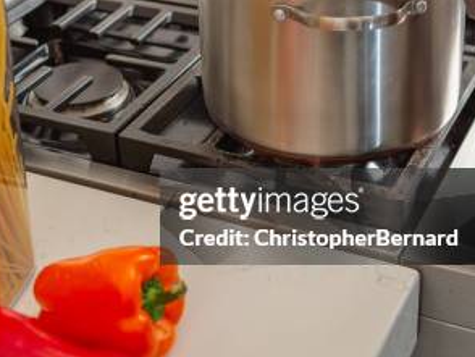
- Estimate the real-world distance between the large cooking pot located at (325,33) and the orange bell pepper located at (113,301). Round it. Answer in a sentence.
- From the large cooking pot located at (325,33) to the orange bell pepper located at (113,301) it is 0.3 meters.
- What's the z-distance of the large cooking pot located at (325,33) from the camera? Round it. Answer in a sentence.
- The large cooking pot located at (325,33) has a depth from the camera of 1.5 meters.
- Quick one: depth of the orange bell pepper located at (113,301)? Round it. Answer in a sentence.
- The depth of the orange bell pepper located at (113,301) is 1.3 meters.
